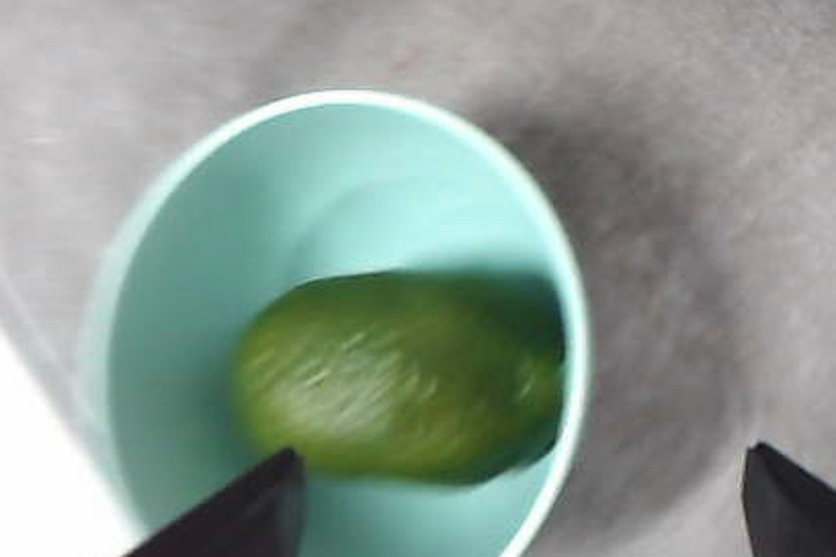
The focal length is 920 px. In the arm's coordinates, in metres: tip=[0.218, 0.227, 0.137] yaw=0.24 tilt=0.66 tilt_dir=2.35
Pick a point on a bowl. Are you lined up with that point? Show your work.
Bowl: at (207, 261)
Where the gripper would land if it went straight down: (687, 457)
Offset right in the picture ≈ -0.109 m
Offset up in the picture ≈ 0.045 m
Picture right, in the arm's axes = (cos(yaw), sin(yaw)) = (cos(0.24), sin(0.24)) = (0.971, 0.238)
Picture up, in the arm's axes = (-sin(yaw), cos(yaw)) = (-0.238, 0.971)
Move = offset right × picture right + offset up × picture up = -0.109 × (0.971, 0.238) + 0.045 × (-0.238, 0.971) = (-0.117, 0.018) m
Target = tip + move = (0.218, 0.227) + (-0.117, 0.018) = (0.101, 0.245) m
Distance to move = √((-0.117)² + 0.018²) = 0.118 m
Lined up (within 0.02 m)? 0.118 ≥ 0.02, so no
